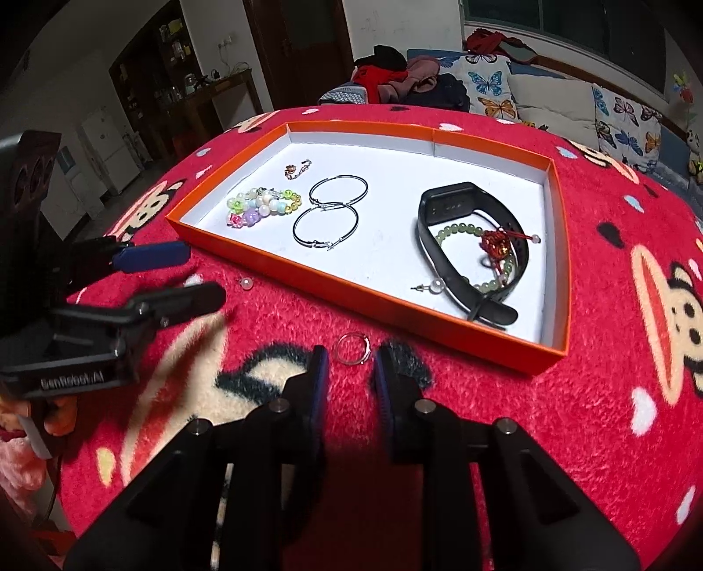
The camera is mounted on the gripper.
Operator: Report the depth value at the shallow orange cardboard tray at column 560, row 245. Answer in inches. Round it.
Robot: The camera is 5 inches from the shallow orange cardboard tray at column 560, row 245.
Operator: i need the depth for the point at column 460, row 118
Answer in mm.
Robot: Estimated at 308 millimeters.
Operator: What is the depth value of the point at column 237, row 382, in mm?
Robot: The camera is 129 millimeters from the point at column 237, row 382.
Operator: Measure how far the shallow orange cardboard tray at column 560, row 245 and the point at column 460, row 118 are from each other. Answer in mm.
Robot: I get 284 millimeters.
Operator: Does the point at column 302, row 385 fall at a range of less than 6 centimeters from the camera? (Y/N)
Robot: N
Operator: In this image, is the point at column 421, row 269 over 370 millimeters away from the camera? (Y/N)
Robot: N
